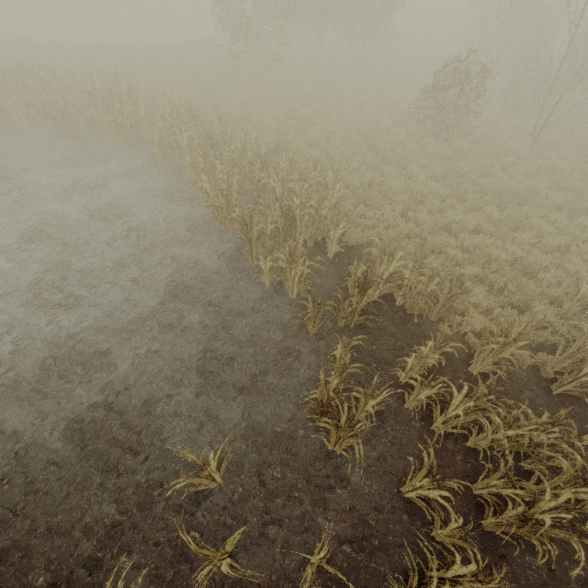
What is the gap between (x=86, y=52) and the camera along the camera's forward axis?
1978cm

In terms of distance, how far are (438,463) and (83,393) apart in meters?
6.83

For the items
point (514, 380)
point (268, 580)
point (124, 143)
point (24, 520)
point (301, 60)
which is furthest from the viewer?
point (301, 60)

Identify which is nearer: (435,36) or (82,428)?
(82,428)

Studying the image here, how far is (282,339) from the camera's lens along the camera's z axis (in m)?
6.75

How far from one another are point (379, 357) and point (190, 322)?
14.6 ft

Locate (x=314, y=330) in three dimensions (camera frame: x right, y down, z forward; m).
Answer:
(0.48, 0.84, 6.78)

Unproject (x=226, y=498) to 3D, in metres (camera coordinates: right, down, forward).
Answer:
(-1.10, 3.33, 4.79)

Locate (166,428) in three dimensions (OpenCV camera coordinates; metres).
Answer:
(-2.35, 2.49, 5.44)

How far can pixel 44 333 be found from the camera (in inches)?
261

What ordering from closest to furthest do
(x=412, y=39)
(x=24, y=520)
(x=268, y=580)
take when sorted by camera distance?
(x=268, y=580), (x=24, y=520), (x=412, y=39)

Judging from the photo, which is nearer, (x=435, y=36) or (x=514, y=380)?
(x=514, y=380)

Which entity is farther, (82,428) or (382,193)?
(382,193)

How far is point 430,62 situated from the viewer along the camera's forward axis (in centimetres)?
2247

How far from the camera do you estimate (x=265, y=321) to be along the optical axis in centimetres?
707

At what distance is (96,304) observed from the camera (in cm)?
719

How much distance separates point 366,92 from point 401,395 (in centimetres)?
1796

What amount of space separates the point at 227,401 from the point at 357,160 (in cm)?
1033

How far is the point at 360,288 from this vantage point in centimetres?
593

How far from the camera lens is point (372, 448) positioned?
17.6 ft

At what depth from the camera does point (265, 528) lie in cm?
456

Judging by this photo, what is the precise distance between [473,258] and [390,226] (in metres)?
2.49
